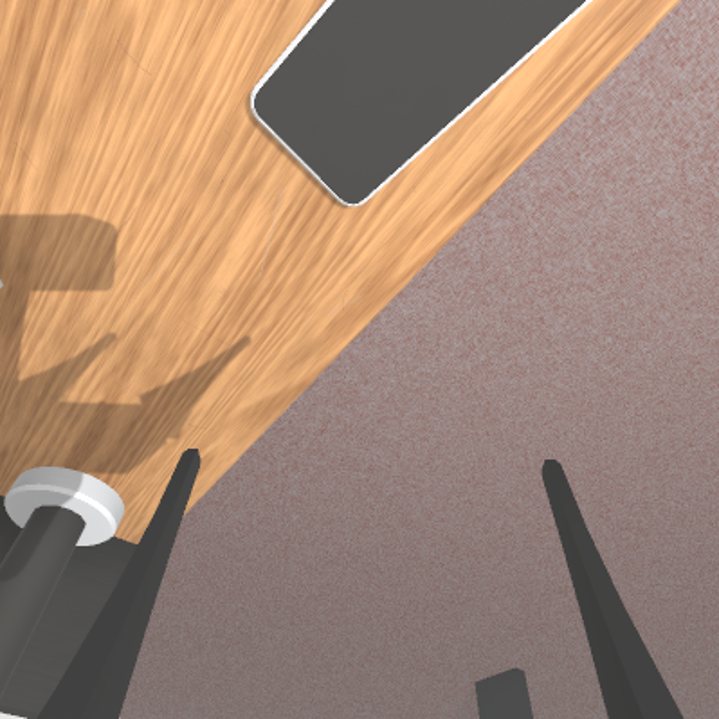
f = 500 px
<question>Can you estimate how far the phone at (440, 11) is from the point at (36, 121)?
1: 19.1cm
2: 13.4cm</question>
<answer>1: 19.1cm</answer>
<question>What is the direct line distance between the point at (202, 336) and the point at (590, 310)?
1: 224.4cm
2: 115.2cm
3: 30.4cm
4: 59.1cm</question>
<answer>2: 115.2cm</answer>
<question>how far away is the point at (197, 539) from the point at (319, 328)
1: 428.0cm
2: 196.8cm
3: 2024.6cm
4: 930.9cm</question>
<answer>2: 196.8cm</answer>
<question>From the camera's point of view, is the phone at (440, 11) more than 30cm away?
1: No
2: Yes</question>
<answer>1: No</answer>
<question>does the camera sit more than 10cm from the point at (343, 94)
1: No
2: Yes</question>
<answer>2: Yes</answer>
<question>At what distance from the camera does the point at (202, 336) appear?
1: 31.5cm
2: 55.6cm</question>
<answer>1: 31.5cm</answer>
<question>What's nearer the camera in this picture, the point at (197, 539) or the point at (557, 637)?
1: the point at (557, 637)
2: the point at (197, 539)</question>
<answer>2: the point at (197, 539)</answer>
